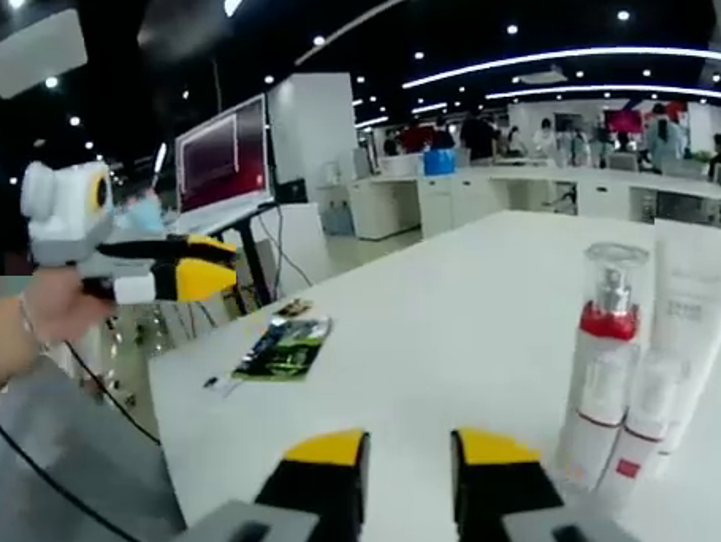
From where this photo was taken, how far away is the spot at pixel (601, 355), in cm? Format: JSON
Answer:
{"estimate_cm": 14.3}
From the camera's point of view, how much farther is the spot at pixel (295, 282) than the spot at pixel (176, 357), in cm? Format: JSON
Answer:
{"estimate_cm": 172.6}
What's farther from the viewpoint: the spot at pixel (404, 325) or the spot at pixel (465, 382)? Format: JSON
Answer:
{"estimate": "spot at pixel (404, 325)"}
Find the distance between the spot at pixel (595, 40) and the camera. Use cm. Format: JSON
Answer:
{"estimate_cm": 290.0}
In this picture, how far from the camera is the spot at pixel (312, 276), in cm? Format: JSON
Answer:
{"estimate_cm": 231.0}
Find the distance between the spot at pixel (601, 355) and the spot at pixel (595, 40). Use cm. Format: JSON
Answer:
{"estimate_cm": 526.4}
